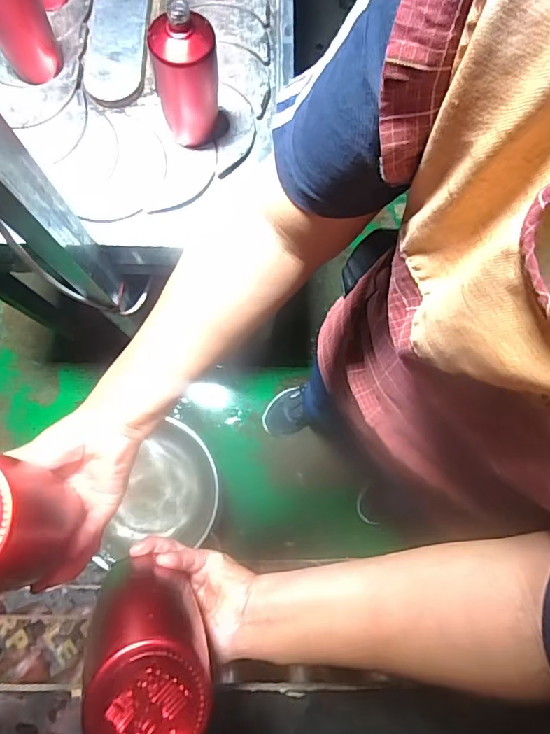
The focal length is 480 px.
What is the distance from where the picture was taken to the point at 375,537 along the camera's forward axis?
47.99 inches

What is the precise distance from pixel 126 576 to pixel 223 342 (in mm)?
215

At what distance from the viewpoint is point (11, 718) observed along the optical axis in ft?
1.585

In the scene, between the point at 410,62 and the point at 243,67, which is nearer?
the point at 410,62

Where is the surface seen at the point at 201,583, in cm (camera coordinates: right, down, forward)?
(-7.1, 18.9, 45.3)

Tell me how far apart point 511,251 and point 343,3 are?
5.405ft

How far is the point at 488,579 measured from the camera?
0.346m

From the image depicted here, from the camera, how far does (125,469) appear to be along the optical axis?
1.295 feet

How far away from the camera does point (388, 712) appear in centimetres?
50.8

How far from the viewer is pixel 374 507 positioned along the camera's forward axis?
122.7 cm

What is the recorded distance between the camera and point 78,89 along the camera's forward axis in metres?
0.670

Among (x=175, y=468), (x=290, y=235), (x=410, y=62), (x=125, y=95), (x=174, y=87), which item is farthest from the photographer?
(x=175, y=468)

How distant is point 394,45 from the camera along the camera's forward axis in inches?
7.14

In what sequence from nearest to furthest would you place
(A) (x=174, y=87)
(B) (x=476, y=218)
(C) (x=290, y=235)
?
(B) (x=476, y=218) < (C) (x=290, y=235) < (A) (x=174, y=87)

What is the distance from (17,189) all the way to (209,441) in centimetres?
88.1

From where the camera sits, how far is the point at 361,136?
0.235 m

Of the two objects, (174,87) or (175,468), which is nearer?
(174,87)

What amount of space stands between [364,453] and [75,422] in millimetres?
985

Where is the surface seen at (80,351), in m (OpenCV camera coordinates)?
(-0.500, -0.055, 1.182)

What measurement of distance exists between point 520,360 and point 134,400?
0.280 meters

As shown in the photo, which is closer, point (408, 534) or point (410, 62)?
point (410, 62)

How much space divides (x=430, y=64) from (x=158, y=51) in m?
0.457

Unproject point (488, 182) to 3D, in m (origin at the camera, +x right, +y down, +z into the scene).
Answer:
(0.090, -0.082, 0.207)
